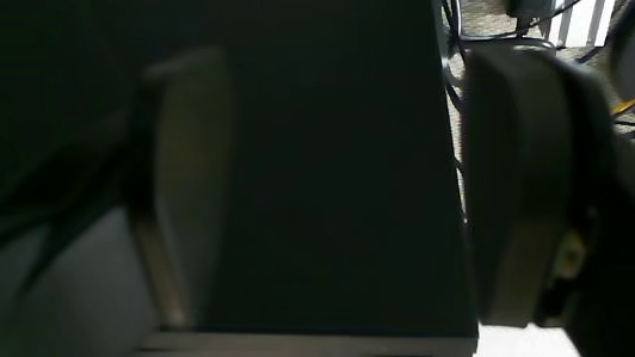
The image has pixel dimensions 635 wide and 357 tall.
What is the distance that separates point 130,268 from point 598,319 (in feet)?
0.219

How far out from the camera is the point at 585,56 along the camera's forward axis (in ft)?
2.339

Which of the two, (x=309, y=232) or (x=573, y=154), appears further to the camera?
(x=309, y=232)

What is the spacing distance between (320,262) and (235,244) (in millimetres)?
36

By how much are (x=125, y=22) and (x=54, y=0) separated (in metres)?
0.056

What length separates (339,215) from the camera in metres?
0.288

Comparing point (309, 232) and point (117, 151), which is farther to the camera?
point (309, 232)

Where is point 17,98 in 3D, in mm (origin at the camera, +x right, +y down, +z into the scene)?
(-157, -43, 350)

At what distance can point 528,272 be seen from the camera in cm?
9.6

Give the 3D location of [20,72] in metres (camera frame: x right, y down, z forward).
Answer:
(-0.162, -0.059, 0.366)

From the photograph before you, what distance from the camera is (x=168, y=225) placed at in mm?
99

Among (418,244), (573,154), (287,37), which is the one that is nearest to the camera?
(573,154)

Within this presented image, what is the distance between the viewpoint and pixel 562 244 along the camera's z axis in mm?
92

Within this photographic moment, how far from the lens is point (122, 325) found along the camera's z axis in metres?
0.095

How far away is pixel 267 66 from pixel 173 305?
0.272 metres

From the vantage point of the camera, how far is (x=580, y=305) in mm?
96

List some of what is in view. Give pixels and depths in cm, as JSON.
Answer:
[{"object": "black computer case", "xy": [5, 53], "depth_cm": 37.8}]

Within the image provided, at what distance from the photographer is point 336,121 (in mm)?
330
